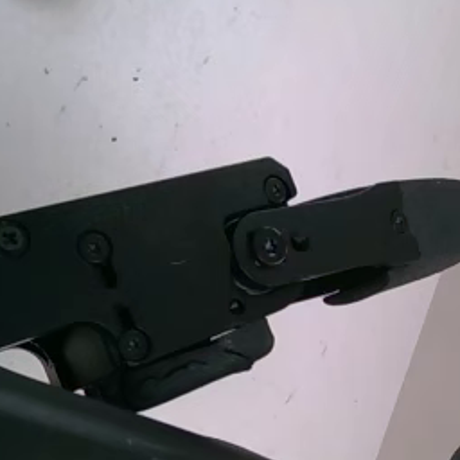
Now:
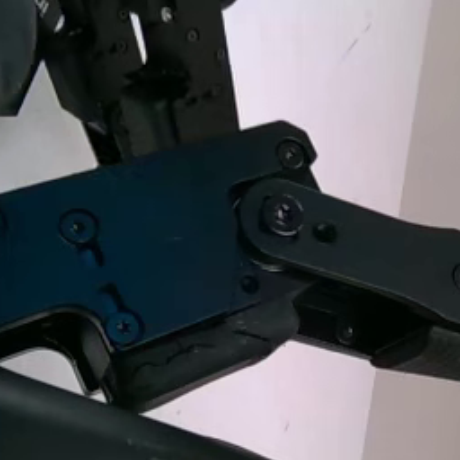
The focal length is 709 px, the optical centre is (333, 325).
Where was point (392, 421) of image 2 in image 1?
[436, 366]
